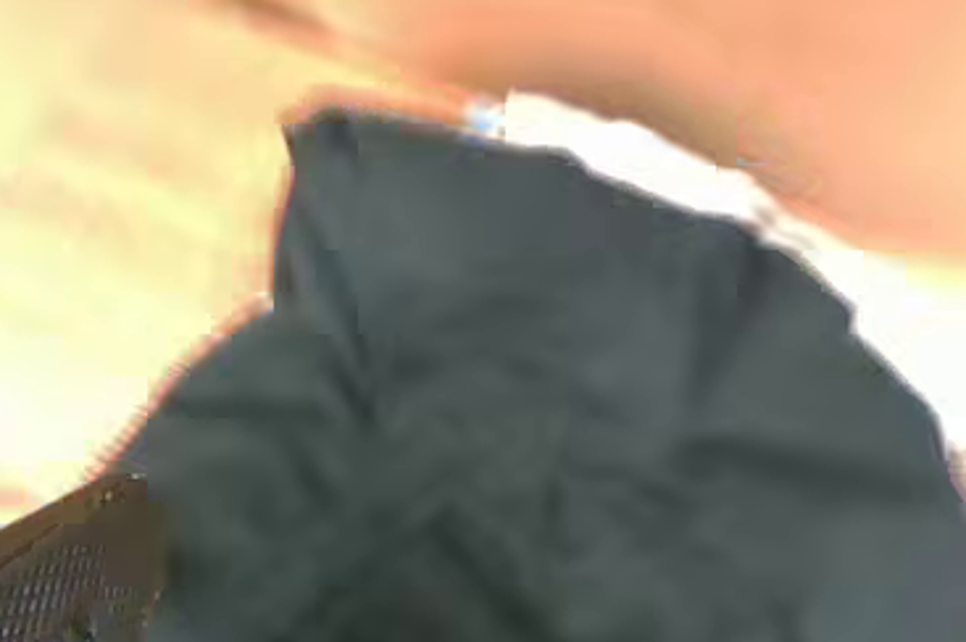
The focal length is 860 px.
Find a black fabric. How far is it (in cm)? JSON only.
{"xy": [548, 467], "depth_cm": 26.6}
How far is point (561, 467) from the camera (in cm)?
26.6
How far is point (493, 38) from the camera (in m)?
0.379
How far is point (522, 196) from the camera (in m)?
0.292
